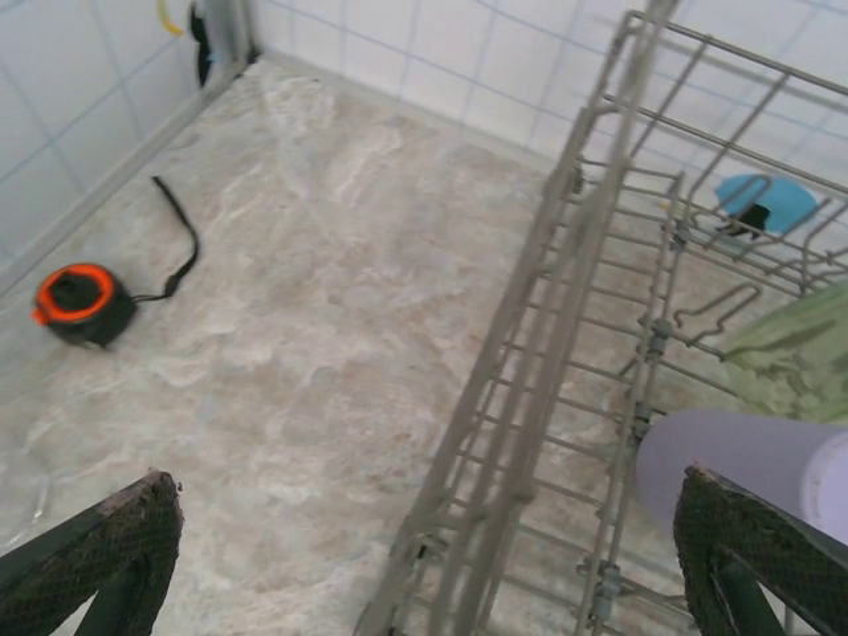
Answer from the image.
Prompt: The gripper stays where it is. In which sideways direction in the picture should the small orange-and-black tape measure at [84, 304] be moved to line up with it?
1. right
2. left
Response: 1

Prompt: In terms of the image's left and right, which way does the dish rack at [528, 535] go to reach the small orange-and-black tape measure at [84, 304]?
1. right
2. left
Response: 2

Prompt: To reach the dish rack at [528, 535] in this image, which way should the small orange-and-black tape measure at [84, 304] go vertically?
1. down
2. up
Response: 1

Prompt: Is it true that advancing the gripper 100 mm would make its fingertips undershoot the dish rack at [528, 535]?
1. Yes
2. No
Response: 1

